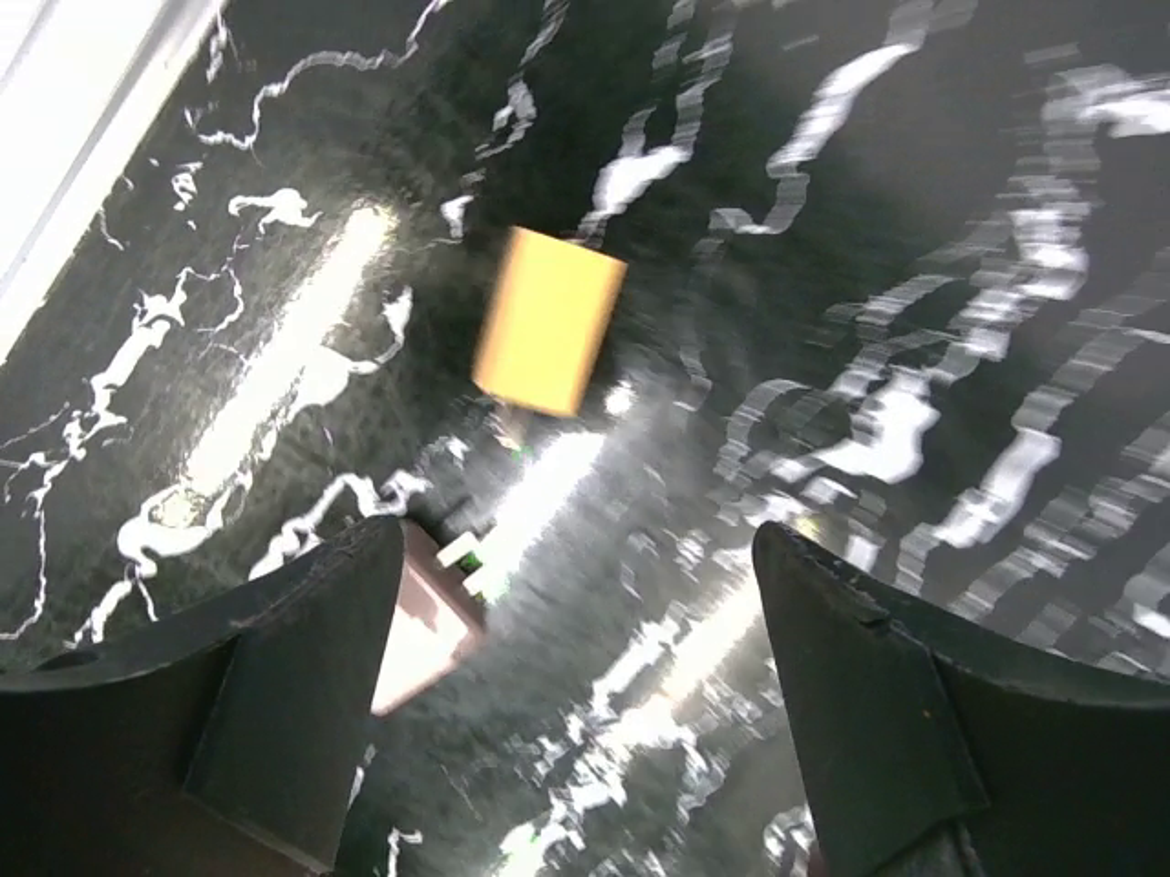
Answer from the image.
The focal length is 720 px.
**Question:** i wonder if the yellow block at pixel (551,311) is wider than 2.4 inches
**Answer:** no

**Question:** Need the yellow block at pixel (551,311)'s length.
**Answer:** 1.6 inches

